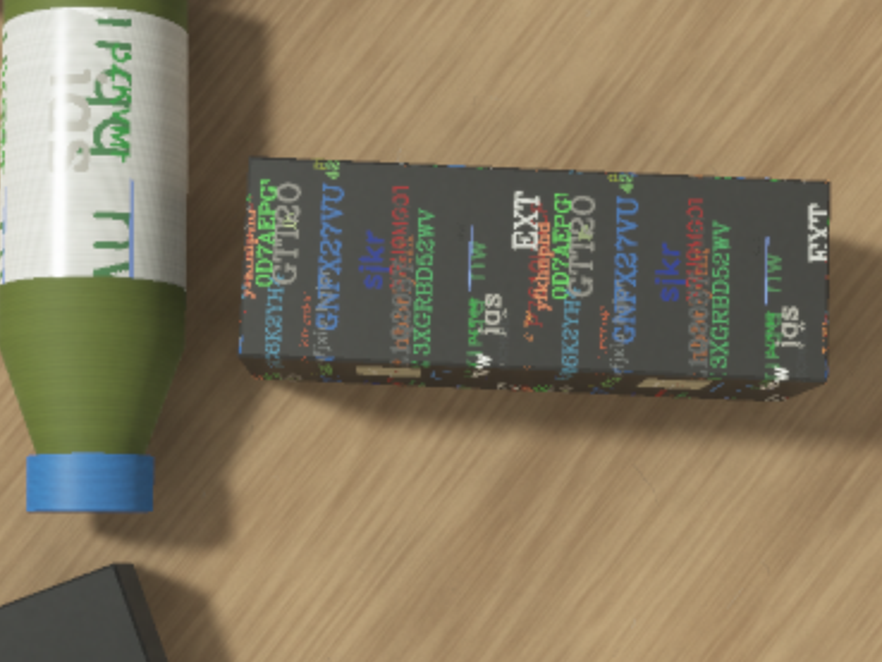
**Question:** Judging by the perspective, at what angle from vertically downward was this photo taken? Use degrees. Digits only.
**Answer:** 7

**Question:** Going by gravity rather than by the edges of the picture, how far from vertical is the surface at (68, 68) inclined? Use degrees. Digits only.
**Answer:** 83

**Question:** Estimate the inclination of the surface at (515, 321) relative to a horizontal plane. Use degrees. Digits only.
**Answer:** 0

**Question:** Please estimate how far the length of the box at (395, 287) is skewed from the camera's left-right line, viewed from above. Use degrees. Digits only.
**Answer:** 2

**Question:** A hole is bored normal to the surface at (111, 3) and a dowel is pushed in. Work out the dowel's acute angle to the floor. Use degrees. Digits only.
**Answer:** 72

